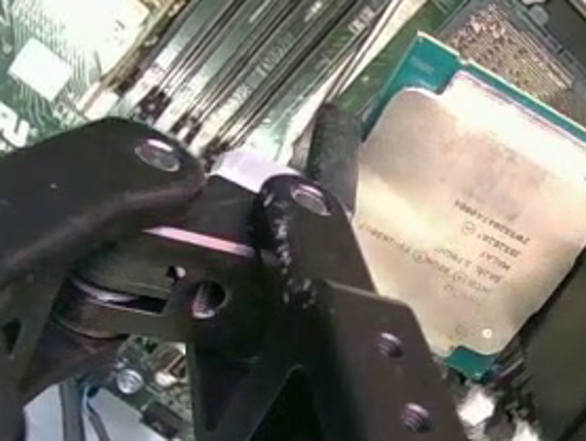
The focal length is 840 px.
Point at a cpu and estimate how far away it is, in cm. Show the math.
Location: (496, 231)
Opposite edges: (361, 147), (565, 273)
Apparent span = √((565 − 361)² + (273 − 147)²) = 240 px
Real span ≈ 4.3 cm
Depth = focal length × real span ÷ apparent span = 840 × 4.3 ÷ 240 = 15.1 cm
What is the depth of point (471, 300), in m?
0.151
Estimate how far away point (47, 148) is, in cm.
9.3
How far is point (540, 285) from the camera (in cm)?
15.0
